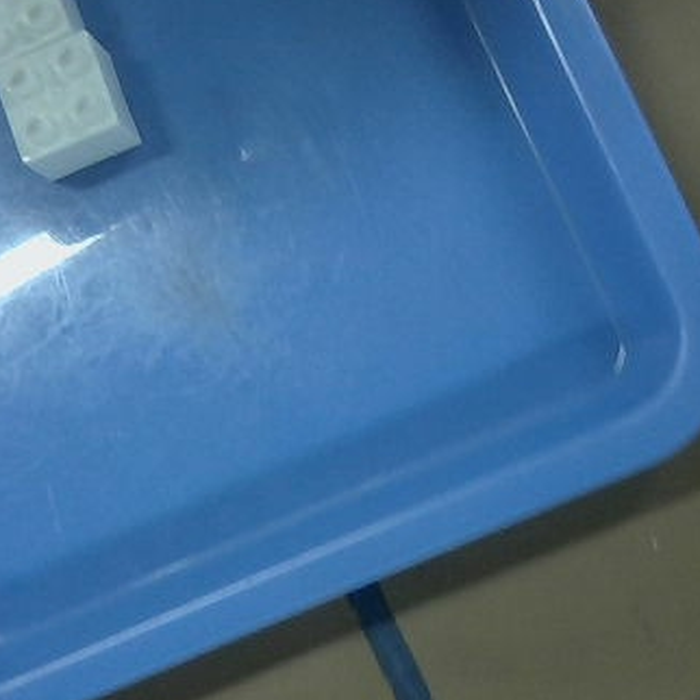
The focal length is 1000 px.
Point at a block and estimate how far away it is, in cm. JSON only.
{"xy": [59, 92], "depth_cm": 30.3}
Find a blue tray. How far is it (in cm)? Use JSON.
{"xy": [388, 301], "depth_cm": 30.3}
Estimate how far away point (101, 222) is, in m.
0.318
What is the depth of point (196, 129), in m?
0.317
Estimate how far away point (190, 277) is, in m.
0.312
